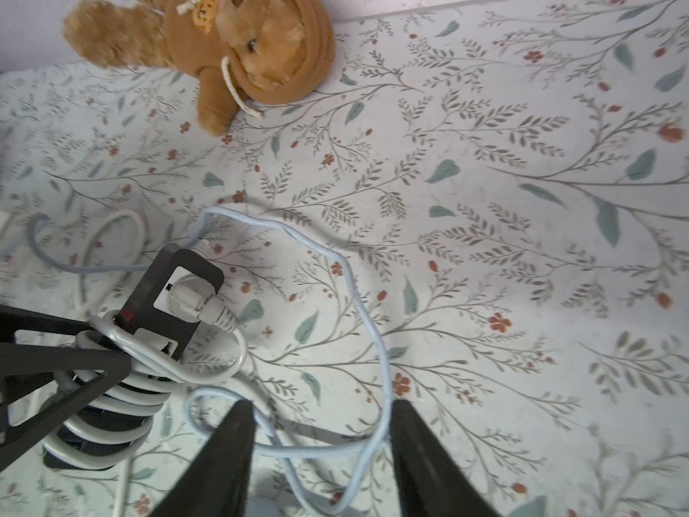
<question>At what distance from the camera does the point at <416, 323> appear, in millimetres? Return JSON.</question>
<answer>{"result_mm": 253}</answer>
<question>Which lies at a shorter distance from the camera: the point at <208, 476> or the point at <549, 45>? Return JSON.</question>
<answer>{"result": "point at <208, 476>"}</answer>
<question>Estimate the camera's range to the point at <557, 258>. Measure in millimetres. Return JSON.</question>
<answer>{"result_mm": 247}</answer>
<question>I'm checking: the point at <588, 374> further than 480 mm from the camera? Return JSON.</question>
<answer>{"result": false}</answer>
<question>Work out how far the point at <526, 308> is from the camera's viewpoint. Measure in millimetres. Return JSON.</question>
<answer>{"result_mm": 241}</answer>
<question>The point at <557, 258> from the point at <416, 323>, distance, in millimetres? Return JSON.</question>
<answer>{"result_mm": 121}</answer>
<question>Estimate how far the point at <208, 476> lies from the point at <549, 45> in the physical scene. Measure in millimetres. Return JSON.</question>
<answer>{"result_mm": 412}</answer>
